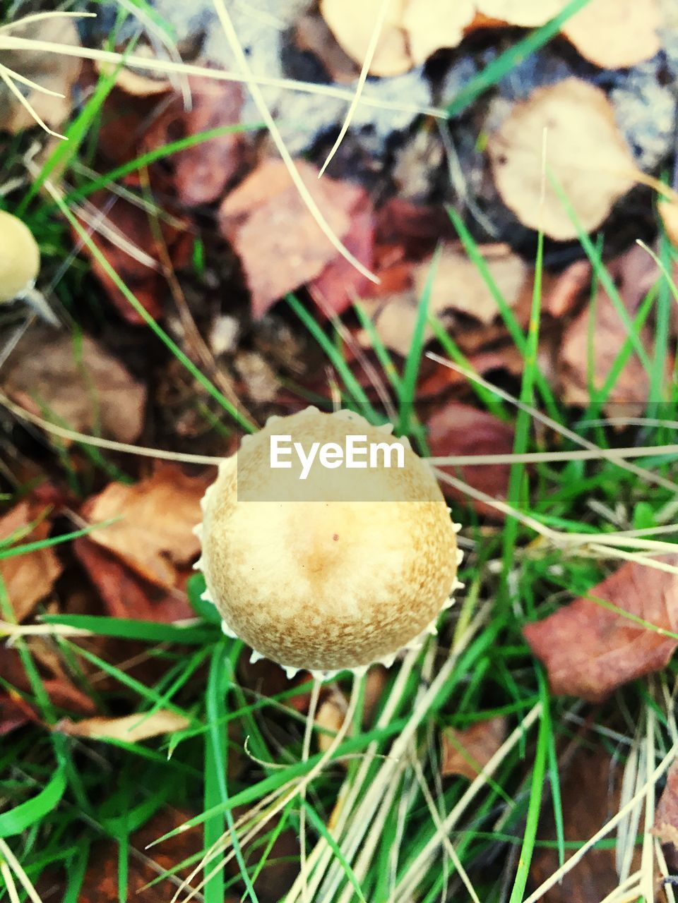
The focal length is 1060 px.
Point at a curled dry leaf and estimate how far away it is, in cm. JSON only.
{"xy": [567, 158], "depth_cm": 27.2}
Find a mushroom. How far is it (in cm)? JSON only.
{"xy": [326, 544], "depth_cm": 20.7}
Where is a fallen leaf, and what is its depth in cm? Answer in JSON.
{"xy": [448, 295], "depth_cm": 28.0}
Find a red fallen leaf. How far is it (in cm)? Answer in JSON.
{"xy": [284, 228], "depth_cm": 27.6}
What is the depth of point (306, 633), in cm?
20.9
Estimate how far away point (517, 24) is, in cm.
26.5
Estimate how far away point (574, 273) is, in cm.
27.9
